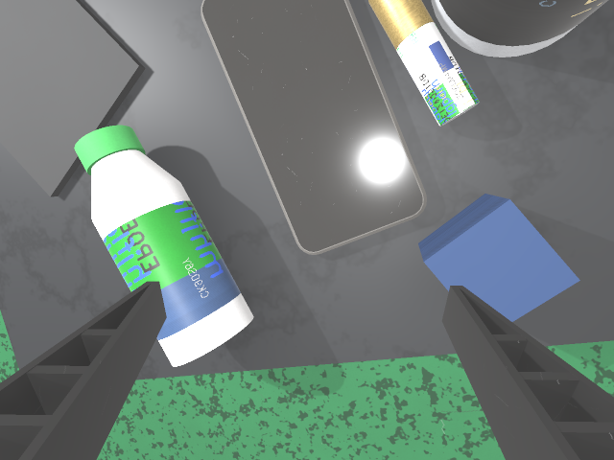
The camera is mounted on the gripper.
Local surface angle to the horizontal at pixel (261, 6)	0°
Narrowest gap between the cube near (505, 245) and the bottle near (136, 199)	92 millimetres
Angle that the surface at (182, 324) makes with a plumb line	75°
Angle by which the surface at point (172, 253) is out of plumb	48°
